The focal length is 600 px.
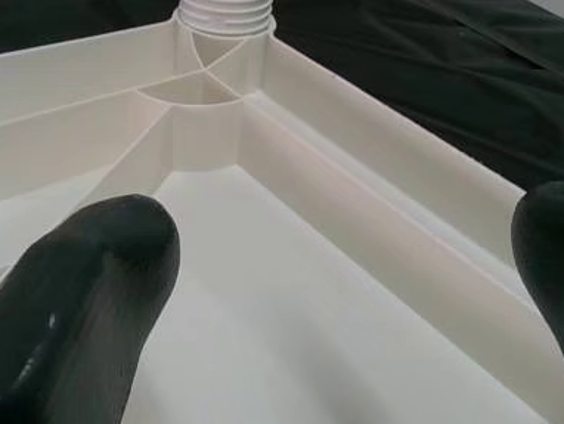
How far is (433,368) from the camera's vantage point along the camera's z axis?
0.203 m

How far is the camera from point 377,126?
0.900ft

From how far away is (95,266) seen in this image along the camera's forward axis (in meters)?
0.071

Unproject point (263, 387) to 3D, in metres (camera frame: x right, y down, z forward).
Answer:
(-0.006, 0.055, 0.188)

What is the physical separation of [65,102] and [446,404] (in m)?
0.185

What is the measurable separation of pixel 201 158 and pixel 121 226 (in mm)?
184

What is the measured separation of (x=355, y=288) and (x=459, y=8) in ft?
1.070

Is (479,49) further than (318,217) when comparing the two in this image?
Yes

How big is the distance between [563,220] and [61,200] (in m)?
0.193

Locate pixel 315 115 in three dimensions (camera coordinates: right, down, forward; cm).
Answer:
(1.6, -4.8, 28.8)

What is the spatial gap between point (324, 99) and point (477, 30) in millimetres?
211

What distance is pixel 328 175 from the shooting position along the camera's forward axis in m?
0.245

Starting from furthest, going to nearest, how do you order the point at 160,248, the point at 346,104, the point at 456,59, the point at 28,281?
the point at 456,59
the point at 346,104
the point at 160,248
the point at 28,281

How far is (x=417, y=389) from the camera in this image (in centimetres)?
19.5

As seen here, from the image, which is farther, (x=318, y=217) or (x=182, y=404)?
(x=318, y=217)

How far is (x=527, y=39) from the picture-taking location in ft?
1.414

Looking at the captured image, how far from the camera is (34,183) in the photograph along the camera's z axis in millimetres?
229

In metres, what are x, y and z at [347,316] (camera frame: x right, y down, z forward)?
(0.024, 0.038, 0.217)

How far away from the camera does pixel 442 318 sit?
216 mm

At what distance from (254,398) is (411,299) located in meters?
0.073

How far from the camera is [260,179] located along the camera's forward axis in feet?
0.882

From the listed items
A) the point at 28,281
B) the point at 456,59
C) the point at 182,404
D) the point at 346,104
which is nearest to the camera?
the point at 28,281

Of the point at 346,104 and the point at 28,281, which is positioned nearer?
the point at 28,281
